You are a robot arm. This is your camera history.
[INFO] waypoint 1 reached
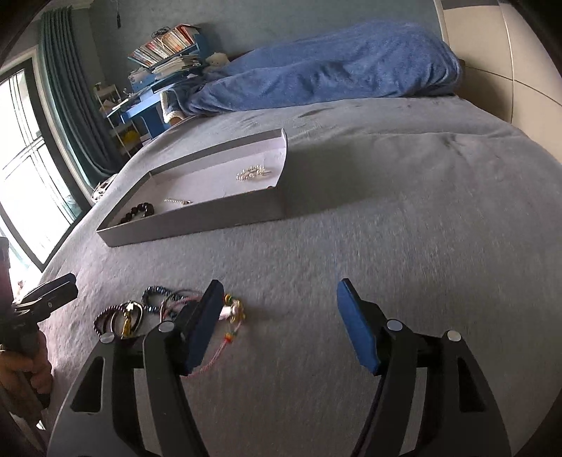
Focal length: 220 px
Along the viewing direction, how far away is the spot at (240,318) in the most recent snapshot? 14.0 centimetres
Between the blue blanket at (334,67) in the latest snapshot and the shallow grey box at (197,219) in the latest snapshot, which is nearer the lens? the shallow grey box
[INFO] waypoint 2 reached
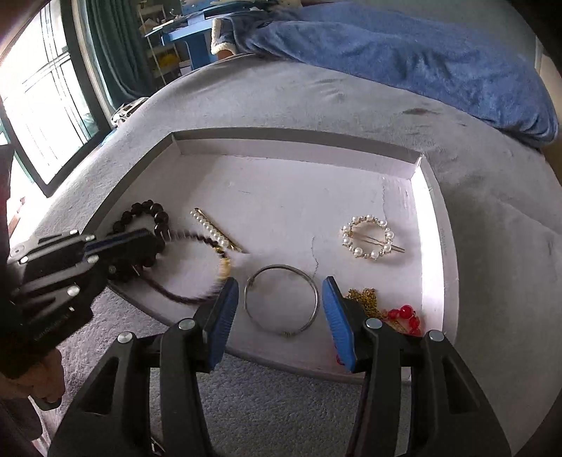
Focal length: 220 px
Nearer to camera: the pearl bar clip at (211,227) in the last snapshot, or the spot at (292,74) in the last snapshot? the pearl bar clip at (211,227) in the last snapshot
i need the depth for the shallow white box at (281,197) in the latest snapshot 19.1 centimetres
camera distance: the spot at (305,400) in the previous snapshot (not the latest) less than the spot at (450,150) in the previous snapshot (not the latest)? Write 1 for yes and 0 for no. 1
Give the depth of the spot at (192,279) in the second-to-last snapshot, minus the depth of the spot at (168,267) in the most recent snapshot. 2.5 centimetres
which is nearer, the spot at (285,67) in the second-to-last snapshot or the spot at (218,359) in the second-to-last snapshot the spot at (218,359) in the second-to-last snapshot
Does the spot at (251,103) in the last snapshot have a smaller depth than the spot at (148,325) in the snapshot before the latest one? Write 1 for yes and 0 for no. 0
